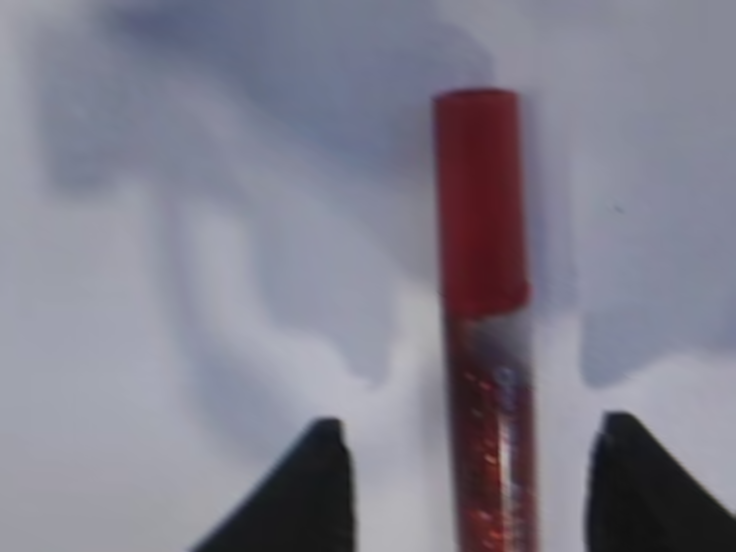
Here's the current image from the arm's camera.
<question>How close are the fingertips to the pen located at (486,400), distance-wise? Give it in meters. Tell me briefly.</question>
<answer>About 0.013 meters straight-line.</answer>
